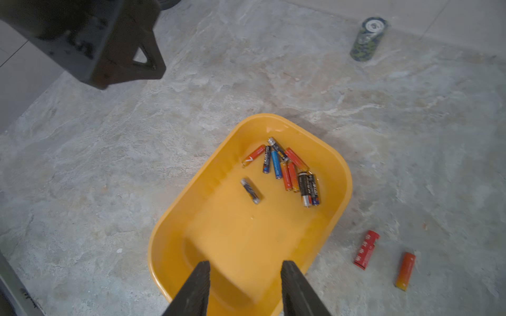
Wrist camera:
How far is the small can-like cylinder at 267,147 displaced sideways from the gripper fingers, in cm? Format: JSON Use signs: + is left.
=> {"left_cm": -3.5}
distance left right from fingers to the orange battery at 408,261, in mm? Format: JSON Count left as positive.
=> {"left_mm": -206}
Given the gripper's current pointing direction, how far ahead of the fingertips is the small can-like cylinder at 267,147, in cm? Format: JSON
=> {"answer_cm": 21.1}
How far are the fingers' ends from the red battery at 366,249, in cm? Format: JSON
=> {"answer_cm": 21.5}
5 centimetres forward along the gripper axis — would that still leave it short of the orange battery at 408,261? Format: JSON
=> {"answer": true}
